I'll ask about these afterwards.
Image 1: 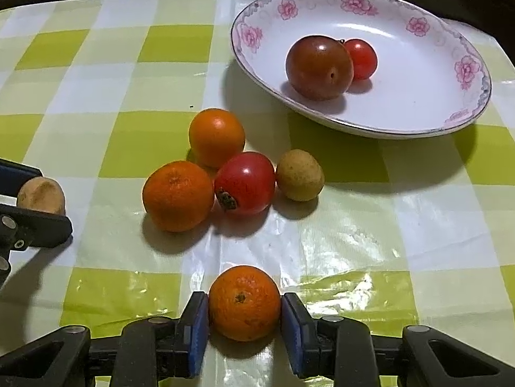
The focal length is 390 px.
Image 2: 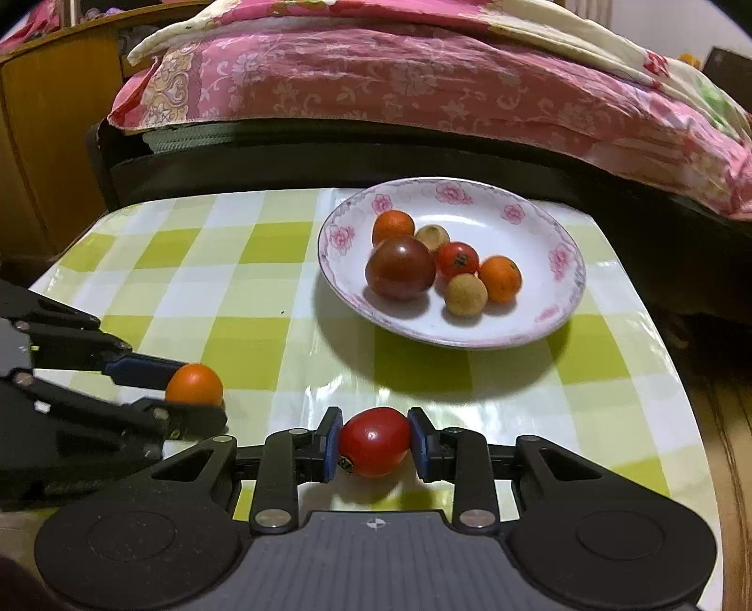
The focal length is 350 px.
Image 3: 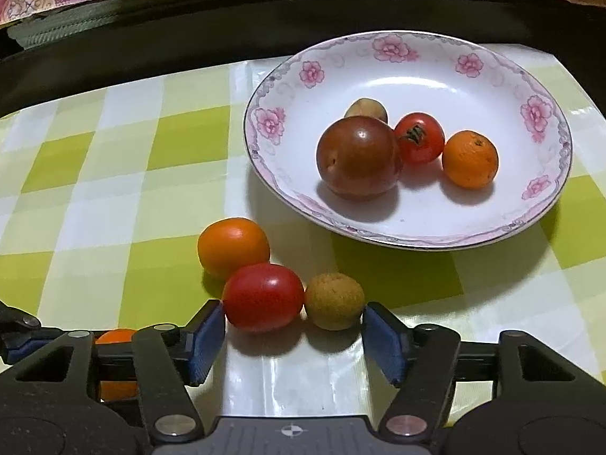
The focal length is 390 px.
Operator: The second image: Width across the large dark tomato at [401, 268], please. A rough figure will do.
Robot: 4 cm
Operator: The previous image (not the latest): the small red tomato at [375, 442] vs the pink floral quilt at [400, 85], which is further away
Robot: the pink floral quilt
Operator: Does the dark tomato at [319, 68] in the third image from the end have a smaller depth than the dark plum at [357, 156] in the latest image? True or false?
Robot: false
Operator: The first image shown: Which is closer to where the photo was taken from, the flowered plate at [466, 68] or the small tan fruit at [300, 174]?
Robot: the small tan fruit
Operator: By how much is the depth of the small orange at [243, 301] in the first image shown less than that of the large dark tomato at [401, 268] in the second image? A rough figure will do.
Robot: 6 cm
